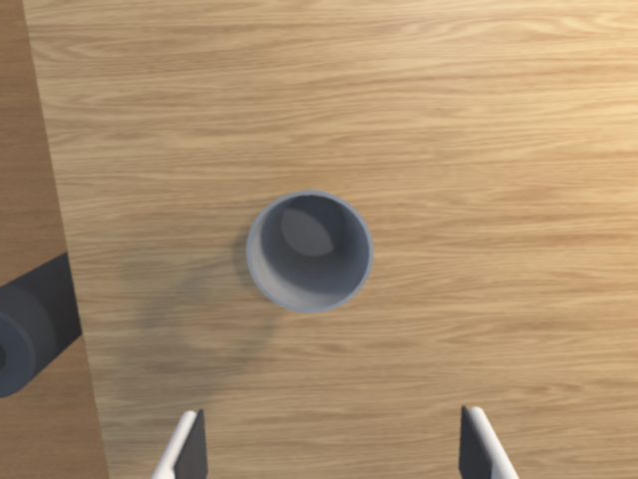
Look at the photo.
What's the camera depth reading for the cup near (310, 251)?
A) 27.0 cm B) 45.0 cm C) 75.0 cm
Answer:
B
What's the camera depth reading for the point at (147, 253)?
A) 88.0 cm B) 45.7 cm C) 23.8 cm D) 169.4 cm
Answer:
B
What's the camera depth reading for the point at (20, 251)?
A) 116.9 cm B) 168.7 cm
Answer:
A
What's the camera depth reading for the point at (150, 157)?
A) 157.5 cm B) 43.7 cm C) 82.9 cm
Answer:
B
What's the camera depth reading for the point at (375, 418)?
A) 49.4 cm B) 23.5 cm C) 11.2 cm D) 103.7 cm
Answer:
A
